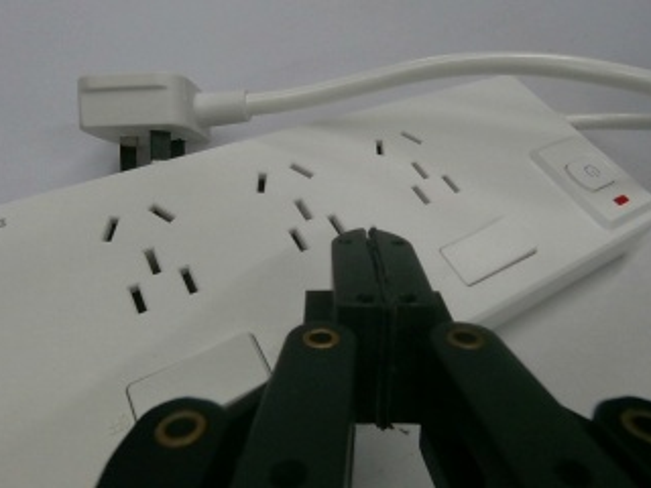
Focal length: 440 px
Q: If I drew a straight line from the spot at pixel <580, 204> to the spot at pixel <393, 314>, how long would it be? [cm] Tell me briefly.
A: About 10.7 cm, straight-line.
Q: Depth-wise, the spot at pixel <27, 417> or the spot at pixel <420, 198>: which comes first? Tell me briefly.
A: The spot at pixel <27, 417> sits closer.
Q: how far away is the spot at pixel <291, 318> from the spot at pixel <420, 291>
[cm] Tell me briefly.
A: Estimated: 3.9 cm.
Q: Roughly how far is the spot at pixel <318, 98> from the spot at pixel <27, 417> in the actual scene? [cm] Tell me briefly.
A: Straight line: 11.6 cm.
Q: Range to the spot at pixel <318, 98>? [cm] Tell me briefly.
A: 14.5 cm.
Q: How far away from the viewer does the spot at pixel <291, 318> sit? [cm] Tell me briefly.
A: The camera is 10.9 cm from the spot at pixel <291, 318>.
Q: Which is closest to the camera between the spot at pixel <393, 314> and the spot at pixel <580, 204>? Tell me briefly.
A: Should be the spot at pixel <393, 314>.
